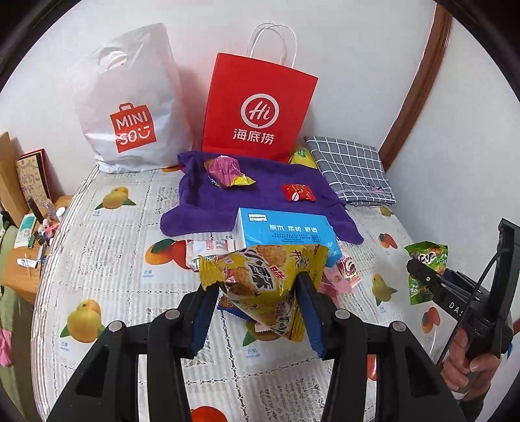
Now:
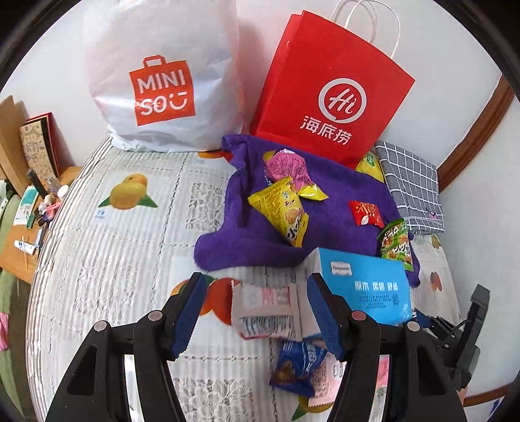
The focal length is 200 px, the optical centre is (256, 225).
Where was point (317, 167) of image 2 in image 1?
[252, 165]
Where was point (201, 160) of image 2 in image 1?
[164, 173]
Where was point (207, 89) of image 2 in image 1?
[162, 122]
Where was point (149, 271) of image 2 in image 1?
[132, 241]
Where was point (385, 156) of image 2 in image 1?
[315, 147]
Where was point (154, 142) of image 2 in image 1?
[130, 165]
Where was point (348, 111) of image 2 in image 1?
[265, 117]
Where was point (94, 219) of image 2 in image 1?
[92, 217]
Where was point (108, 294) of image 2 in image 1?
[103, 259]
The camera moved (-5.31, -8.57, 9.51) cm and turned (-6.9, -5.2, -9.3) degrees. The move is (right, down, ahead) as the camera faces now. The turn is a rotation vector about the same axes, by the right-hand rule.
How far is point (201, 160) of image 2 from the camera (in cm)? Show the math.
Match in image 1: (164, 173)
Lens distortion: too large to triangulate
Estimated depth ≈ 29.6 cm
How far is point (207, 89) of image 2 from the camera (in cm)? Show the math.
Match in image 1: (162, 122)
Lens distortion: too large to triangulate
Estimated depth ≈ 20.6 cm
